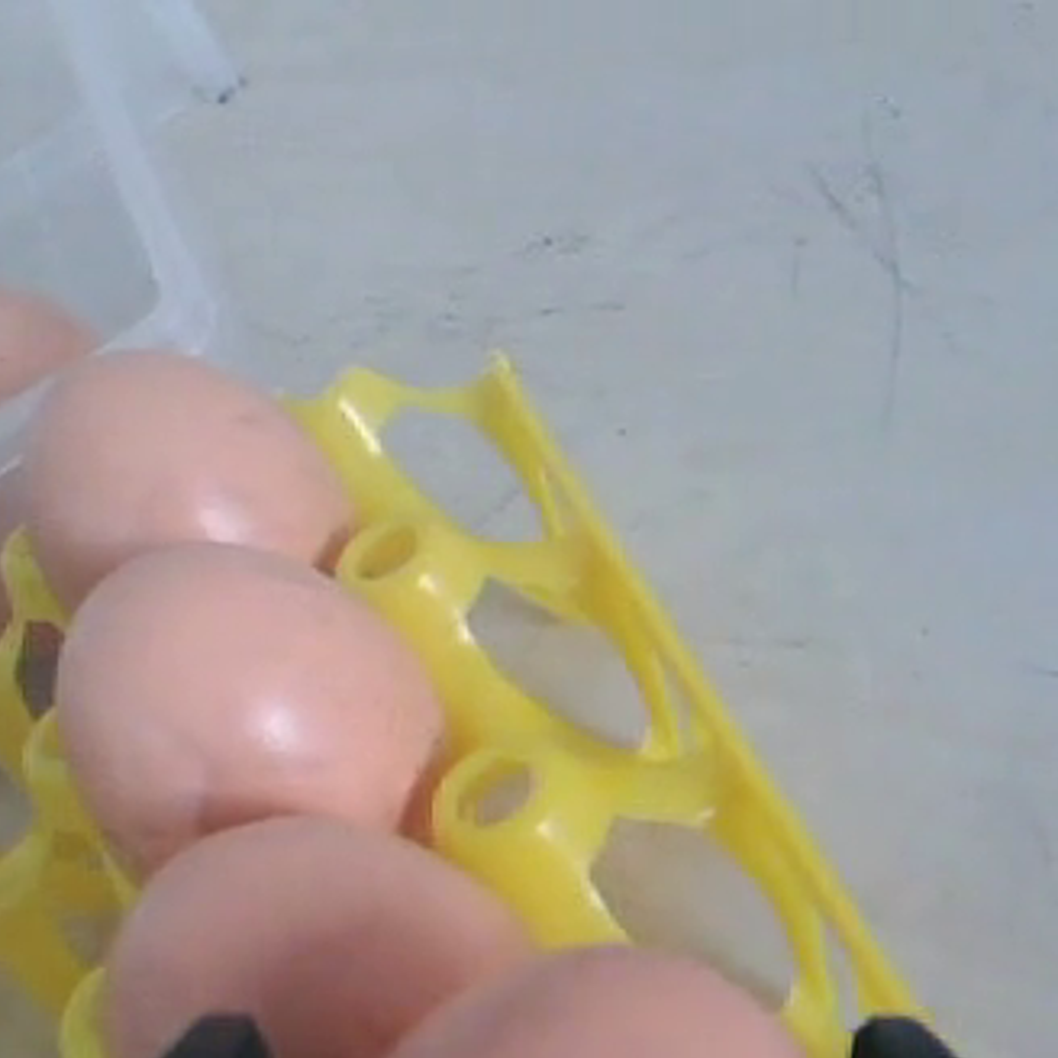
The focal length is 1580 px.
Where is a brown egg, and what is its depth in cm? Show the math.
Location: (233, 691)
Edge pixels: (59, 728), (417, 662)
Apparent size = √((417 − 59)² + (728 − 662)²) = 364 px
Physical size ≈ 4.1 cm
Distance from the camera = focal length × physical size / apparent size = 1580 × 4.1 / 364 = 17.8 cm
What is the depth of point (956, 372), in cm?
25.9
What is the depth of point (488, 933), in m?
0.147
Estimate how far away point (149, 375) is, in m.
0.219
